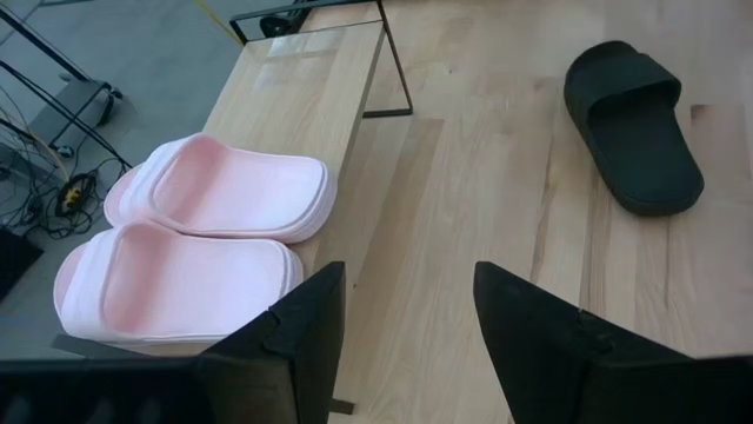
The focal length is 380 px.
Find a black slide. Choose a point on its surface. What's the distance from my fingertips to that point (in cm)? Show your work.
Where the fingertips would meet: pixel (414, 282), depth: about 11.0 cm
Black slide: pixel (620, 87), depth: about 40.6 cm
Forward = object depth - fingertip depth = 40.6 - 11.0 = 29.6 cm
Right of the fingertips: about 25.0 cm
Down from the fingertips: about -15.7 cm
Total distance = sqrt(forward^2 + right^2 + down^2) = sqrt(29.6^2 + 25.0^2 + (-15.7)^2) = 41.8 cm
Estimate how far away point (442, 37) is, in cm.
62.3
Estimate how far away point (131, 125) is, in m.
2.255
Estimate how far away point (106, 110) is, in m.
2.366
